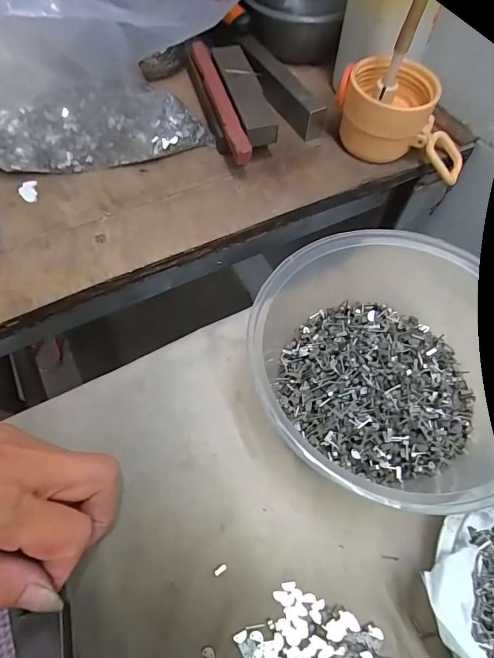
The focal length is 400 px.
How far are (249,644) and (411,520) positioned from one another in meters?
0.103

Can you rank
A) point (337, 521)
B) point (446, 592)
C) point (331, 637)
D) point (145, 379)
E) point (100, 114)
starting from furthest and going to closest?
point (100, 114) > point (145, 379) > point (337, 521) > point (331, 637) > point (446, 592)

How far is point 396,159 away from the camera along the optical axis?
1.013ft

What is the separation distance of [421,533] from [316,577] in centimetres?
6.3

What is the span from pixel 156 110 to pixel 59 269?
0.142 meters

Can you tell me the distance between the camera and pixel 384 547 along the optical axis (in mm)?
209

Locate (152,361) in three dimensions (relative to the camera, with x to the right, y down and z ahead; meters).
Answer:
(-0.062, 0.021, 0.261)

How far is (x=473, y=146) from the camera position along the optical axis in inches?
12.62

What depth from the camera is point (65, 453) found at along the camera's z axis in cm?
18.5

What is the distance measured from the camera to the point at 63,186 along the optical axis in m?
0.289

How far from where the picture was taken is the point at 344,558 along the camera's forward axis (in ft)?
0.664

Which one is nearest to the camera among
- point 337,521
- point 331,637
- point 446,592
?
point 446,592

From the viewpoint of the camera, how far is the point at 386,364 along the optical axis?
0.711 ft

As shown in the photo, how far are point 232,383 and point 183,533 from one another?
8.7 cm

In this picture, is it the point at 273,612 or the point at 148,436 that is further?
the point at 148,436

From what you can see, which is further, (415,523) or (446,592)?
(415,523)

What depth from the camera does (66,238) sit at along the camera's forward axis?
0.265m

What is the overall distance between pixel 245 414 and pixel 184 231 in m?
0.129

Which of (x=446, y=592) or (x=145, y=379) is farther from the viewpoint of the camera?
(x=145, y=379)

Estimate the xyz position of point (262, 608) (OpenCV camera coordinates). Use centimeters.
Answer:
(0.7, 13.4, 19.0)

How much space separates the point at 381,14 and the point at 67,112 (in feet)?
0.797

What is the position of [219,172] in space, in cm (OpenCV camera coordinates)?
(-2.1, -11.9, 30.1)

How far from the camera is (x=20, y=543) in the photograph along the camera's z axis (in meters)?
0.154
